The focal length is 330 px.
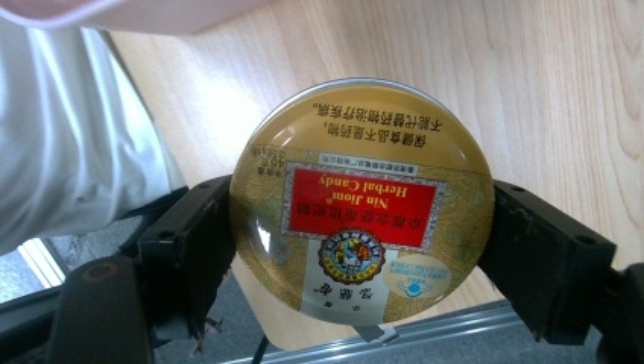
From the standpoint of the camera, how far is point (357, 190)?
7.8cm

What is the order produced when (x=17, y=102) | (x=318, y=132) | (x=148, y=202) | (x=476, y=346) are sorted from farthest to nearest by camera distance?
(x=476, y=346) > (x=148, y=202) > (x=17, y=102) > (x=318, y=132)

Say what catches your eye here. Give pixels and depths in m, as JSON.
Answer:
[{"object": "round candy tin", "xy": [362, 200], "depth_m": 0.078}]

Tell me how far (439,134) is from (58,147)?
30.2cm

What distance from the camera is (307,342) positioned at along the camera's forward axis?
33.8cm

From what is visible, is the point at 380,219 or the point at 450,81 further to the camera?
the point at 450,81

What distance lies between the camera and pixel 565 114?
9.88 inches

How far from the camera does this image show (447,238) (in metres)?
0.081

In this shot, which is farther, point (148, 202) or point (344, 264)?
point (148, 202)

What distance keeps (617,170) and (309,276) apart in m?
0.307

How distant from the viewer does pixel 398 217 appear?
0.261 feet

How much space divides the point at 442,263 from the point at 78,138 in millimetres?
299

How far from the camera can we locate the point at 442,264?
0.273ft

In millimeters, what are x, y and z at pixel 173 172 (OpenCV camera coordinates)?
(-144, -9, 321)

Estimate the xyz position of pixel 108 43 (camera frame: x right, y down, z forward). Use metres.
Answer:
(-0.159, -0.104, 0.245)

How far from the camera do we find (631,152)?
26.2cm

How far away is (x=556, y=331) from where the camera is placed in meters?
0.067

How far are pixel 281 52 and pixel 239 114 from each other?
56 millimetres
